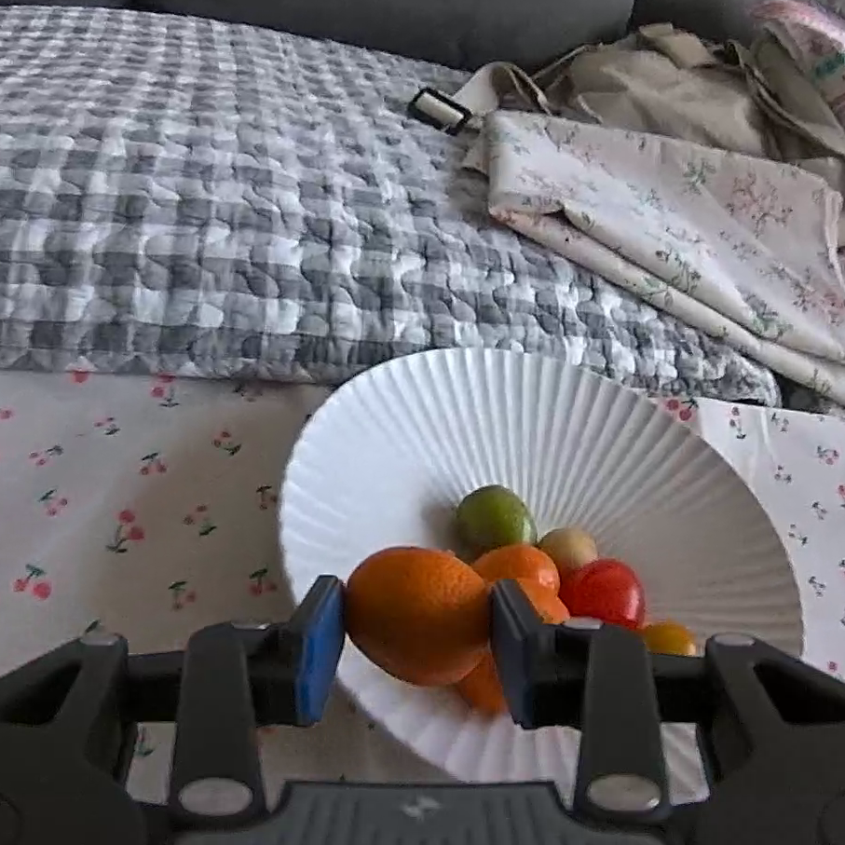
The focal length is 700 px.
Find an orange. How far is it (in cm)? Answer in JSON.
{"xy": [415, 604], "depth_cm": 13.7}
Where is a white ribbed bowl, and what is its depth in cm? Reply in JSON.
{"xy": [429, 428], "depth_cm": 29.8}
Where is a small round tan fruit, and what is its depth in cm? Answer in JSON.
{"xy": [569, 545], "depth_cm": 26.7}
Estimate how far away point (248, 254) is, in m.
0.319
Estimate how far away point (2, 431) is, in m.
0.264
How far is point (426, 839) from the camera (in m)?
0.055
